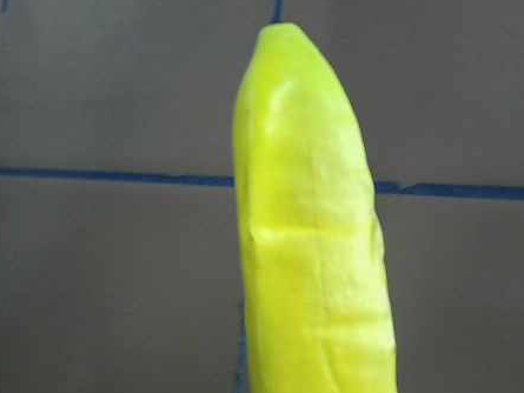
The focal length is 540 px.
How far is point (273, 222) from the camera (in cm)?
13.3
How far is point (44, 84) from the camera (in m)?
0.644
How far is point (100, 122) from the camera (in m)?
0.595
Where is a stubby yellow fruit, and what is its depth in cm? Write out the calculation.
Location: (312, 246)
Edges: (243, 271), (383, 260)
Apparent span = √((383 - 243)² + (271 - 260)²) = 140 px
Actual span ≈ 3.5 cm
Depth = focal length · actual span / apparent span = 540 · 3.5 / 140 = 13.5 cm
